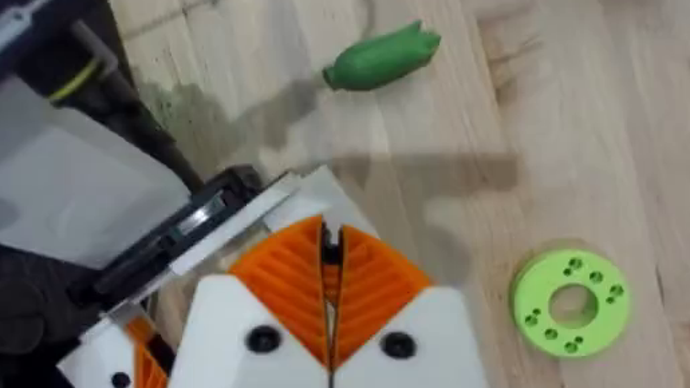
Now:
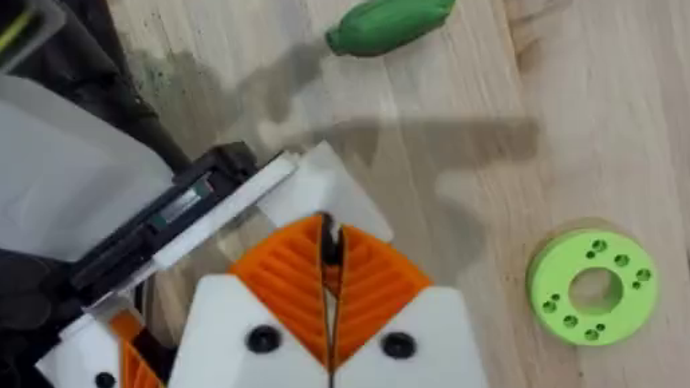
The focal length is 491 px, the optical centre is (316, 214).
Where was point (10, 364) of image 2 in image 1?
out of view
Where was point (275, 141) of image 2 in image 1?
[276, 167]
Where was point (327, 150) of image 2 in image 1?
[326, 172]
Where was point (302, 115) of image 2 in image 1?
[300, 145]
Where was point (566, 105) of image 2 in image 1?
[541, 135]
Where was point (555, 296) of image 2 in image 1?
[536, 310]
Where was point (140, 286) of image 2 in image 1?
[146, 300]
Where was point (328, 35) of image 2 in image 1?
[325, 72]
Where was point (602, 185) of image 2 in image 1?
[576, 209]
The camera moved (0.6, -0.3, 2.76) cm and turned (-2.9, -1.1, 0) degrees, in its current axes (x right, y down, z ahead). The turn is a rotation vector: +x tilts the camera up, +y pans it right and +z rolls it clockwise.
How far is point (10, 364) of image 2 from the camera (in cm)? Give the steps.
Same point in image 1: out of view, so can't triangulate
Depth by eye ≈ 142.0 cm
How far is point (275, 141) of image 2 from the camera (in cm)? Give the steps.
Same point in image 1: (276, 167)
Lens distortion: small
With the camera's turn undone = (276, 167) rotated by (2.9, 1.1, 0) degrees = (285, 142)
Parallax in x = 285 − 275 = 10 px
Pixels from centre = 285 − 316 = -31 px
Depth = (focal length × move right − pixels from centre × move ahead) / parallax = (491 × 0.6 − (-31) × 2.76) / 10 = (294.6 − (-85.56)) / 10 = 380.16 / 10 = 38.0 cm
